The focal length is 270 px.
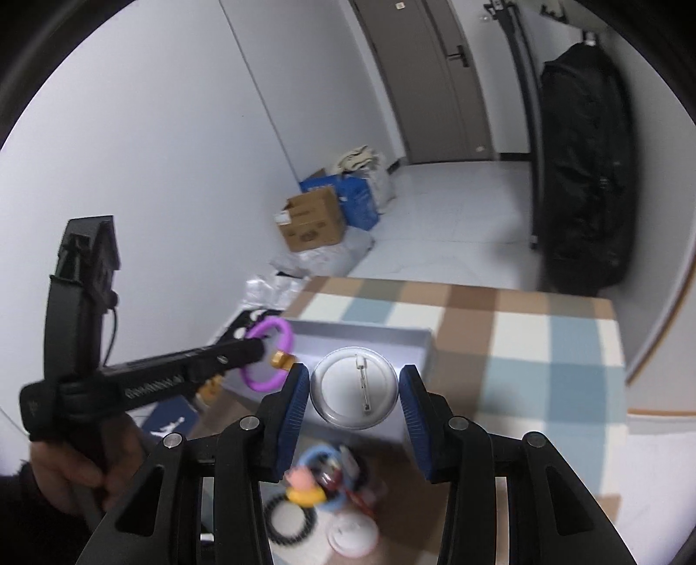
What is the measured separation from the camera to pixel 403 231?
52.89 inches

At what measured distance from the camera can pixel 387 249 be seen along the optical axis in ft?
4.149

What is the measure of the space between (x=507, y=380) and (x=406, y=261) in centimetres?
97.3

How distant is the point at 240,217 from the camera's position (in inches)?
41.90

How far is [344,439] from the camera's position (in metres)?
0.186

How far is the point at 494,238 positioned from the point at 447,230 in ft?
0.811

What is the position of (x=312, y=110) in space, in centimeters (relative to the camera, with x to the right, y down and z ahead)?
(-25.6, -115.6, 129.8)

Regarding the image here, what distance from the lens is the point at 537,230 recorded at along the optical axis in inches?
33.81

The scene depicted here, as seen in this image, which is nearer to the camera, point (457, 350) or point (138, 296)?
point (457, 350)

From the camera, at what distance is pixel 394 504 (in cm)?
16.2

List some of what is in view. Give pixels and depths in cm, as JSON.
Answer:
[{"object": "pin badge", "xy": [355, 389], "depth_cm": 11.2}]

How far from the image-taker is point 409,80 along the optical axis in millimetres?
1682

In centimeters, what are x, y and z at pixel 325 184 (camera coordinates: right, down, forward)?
(-15.2, -59.3, 125.0)

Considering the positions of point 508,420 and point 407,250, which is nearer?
point 508,420

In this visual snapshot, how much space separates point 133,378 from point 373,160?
5.112 feet

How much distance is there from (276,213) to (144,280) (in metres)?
0.707

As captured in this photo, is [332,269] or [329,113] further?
[329,113]

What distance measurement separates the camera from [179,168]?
772 mm
